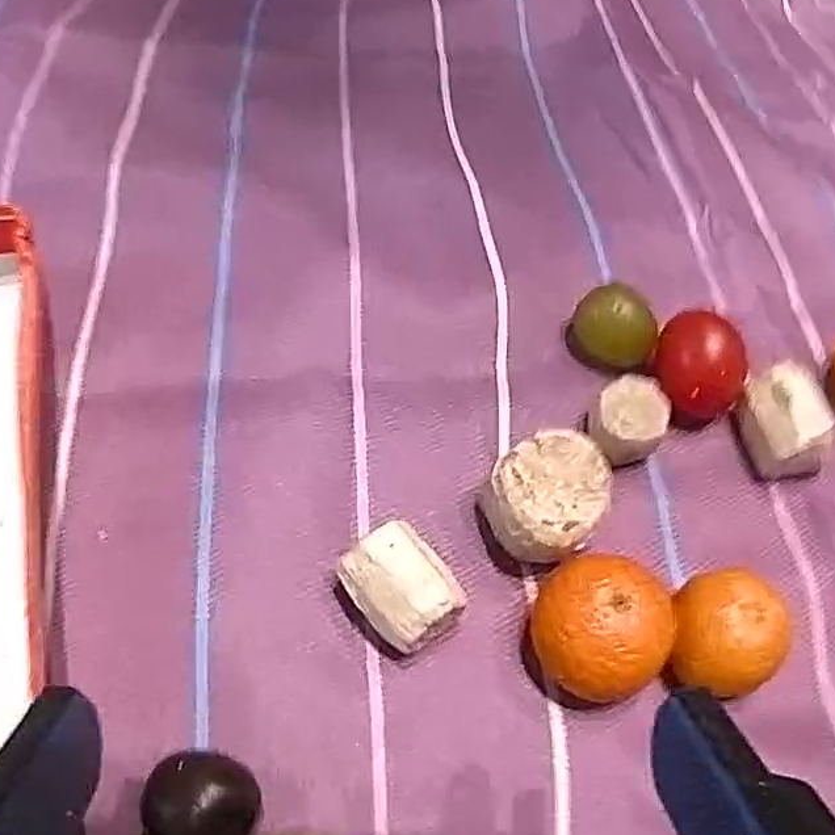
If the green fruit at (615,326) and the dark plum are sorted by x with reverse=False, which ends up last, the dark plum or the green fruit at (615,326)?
the green fruit
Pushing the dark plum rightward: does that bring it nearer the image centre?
yes
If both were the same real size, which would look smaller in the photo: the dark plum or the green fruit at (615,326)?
the green fruit
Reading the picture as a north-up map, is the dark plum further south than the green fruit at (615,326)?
yes
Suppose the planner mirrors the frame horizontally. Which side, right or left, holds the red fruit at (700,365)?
left
